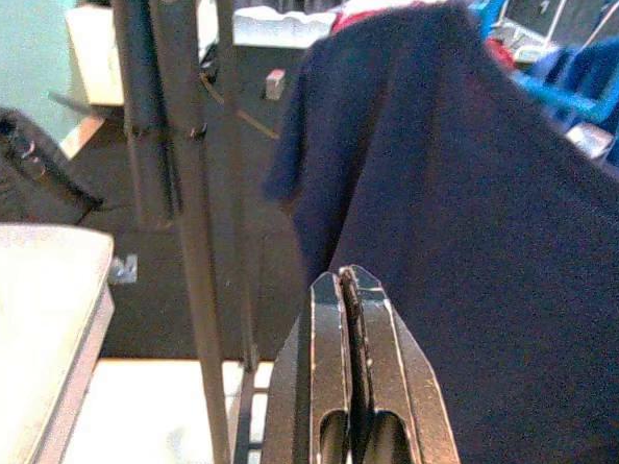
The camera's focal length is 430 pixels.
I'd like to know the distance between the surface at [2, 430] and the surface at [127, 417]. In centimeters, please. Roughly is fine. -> 37 centimeters
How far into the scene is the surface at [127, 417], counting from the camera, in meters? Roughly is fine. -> 0.85 meters
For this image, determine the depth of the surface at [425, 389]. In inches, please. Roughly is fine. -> 3 inches
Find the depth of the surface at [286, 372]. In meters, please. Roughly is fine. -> 0.08 meters
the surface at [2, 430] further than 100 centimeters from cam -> nope
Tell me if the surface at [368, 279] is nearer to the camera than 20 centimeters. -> yep
